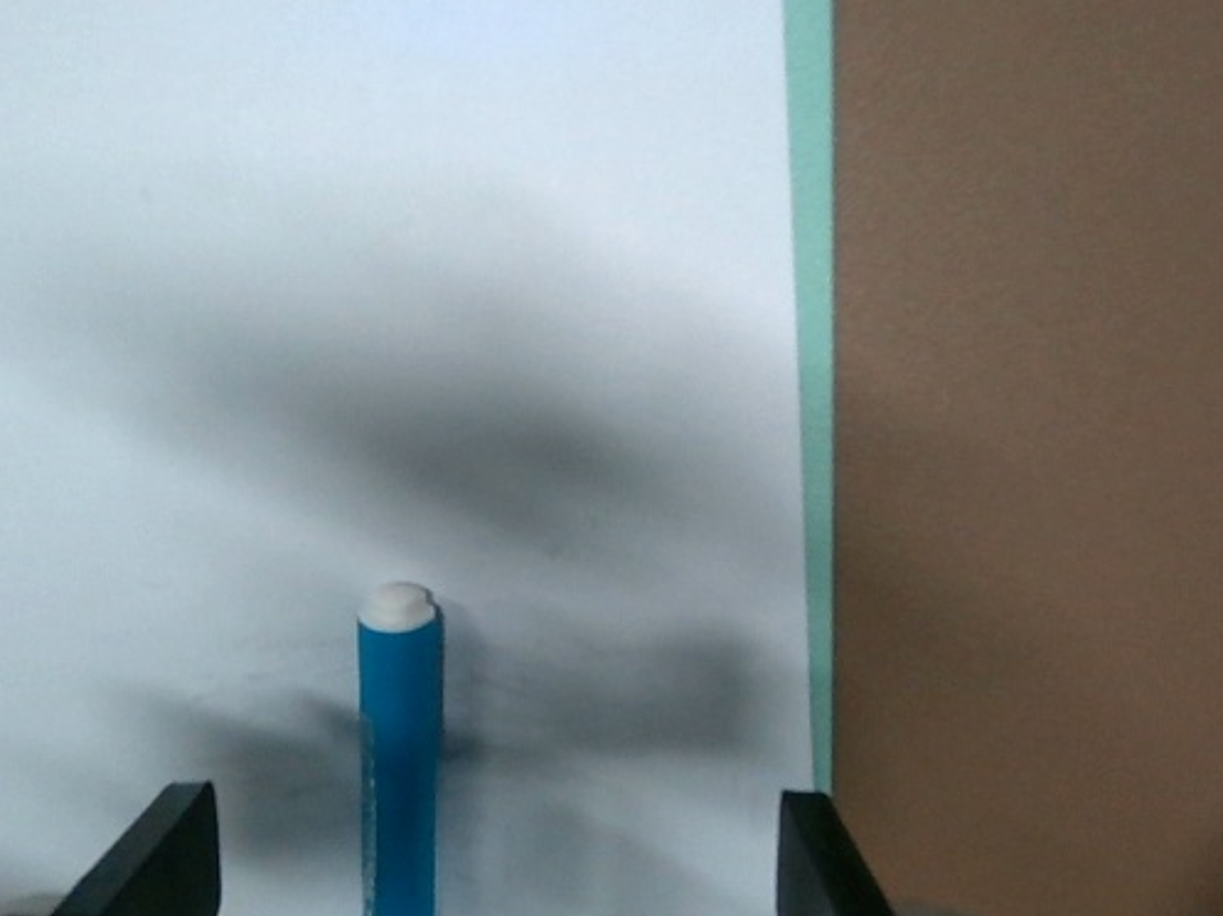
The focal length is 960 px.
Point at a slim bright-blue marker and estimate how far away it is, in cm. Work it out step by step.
Location: (399, 808)
Edge pixels: (362, 818), (436, 818)
Size in the image = 436 - 362 = 74 px
True size ≈ 1.5 cm
Depth = focal length * true size / size in the image = 960 * 1.5 / 74 = 19.5 cm
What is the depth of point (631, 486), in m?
0.20
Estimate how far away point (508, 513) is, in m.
0.20
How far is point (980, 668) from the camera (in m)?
0.21
